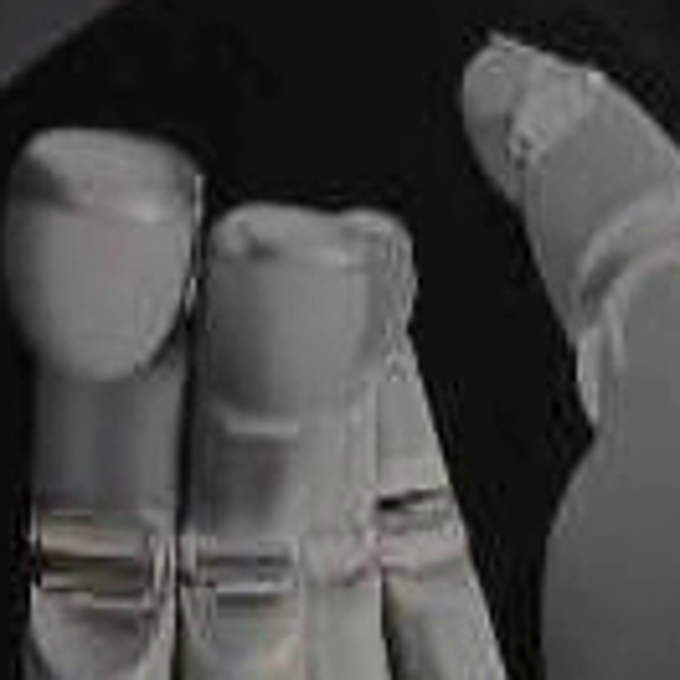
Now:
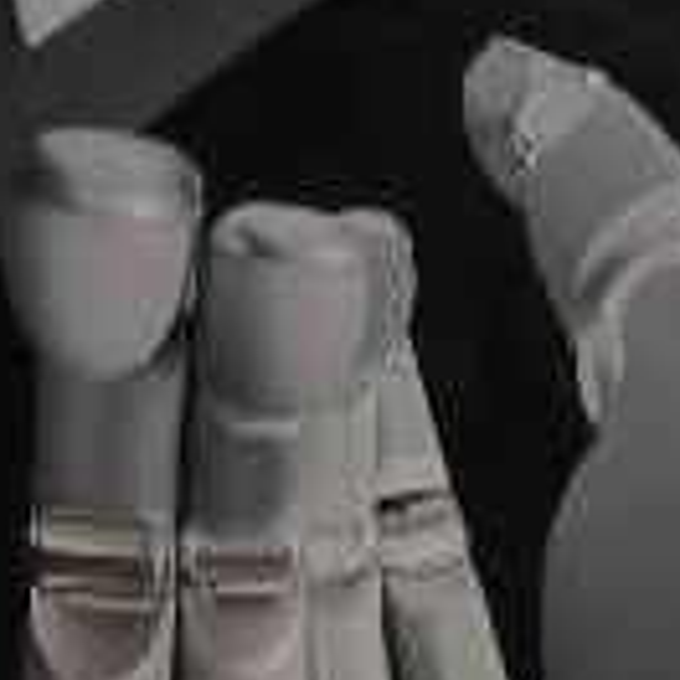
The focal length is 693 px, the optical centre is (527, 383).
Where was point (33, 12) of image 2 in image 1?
out of view
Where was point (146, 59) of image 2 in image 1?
out of view
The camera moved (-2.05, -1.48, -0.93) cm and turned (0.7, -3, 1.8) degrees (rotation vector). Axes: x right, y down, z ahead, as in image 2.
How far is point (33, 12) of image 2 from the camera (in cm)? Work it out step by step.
Match in image 1: out of view, so can't triangulate
Depth by eye ≈ 13.4 cm
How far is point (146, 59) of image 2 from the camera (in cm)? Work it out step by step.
Match in image 1: out of view, so can't triangulate
Depth by eye ≈ 20.1 cm
